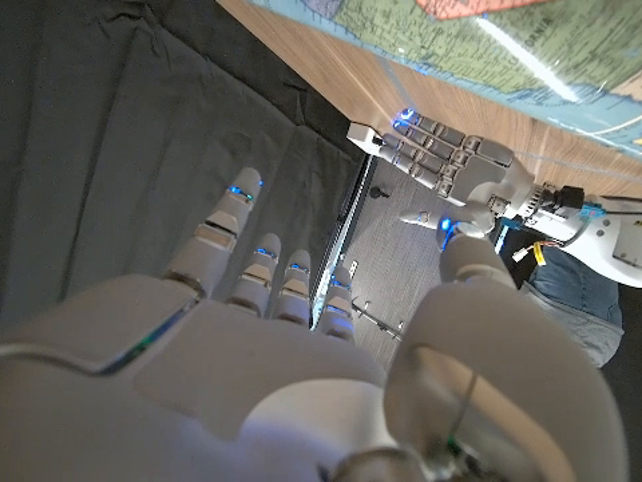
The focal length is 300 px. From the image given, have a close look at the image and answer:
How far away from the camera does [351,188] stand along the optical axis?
1.163m

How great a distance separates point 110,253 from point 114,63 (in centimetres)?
33.8

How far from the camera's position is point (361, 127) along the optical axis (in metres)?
0.841

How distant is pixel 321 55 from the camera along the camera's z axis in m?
0.548

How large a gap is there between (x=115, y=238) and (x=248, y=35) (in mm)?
485

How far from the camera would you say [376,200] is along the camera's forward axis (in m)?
2.111

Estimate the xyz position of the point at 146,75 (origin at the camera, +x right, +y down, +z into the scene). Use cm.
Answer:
(-31.1, -27.5, 57.1)

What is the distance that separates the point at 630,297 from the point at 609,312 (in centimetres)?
27.7

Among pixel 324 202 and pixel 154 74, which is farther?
pixel 324 202

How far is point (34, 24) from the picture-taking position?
0.458 meters

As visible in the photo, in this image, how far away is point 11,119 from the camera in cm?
48.6

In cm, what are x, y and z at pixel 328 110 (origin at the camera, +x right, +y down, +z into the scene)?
(2.7, -36.7, 91.2)

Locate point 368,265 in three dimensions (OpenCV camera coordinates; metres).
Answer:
(0.363, 0.172, 2.186)

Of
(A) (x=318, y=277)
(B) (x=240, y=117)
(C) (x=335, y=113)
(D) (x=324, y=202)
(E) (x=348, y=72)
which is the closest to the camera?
(E) (x=348, y=72)

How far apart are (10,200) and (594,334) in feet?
5.144

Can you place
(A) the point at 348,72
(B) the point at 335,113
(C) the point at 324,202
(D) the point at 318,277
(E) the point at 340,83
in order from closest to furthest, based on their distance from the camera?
1. (A) the point at 348,72
2. (E) the point at 340,83
3. (B) the point at 335,113
4. (C) the point at 324,202
5. (D) the point at 318,277

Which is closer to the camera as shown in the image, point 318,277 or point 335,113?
point 335,113

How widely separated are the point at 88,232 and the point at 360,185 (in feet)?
2.673

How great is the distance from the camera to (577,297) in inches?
39.21

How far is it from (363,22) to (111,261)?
0.693m

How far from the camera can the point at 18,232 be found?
0.545 m

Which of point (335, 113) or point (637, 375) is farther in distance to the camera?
point (637, 375)

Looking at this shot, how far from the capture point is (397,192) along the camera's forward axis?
2.005 m
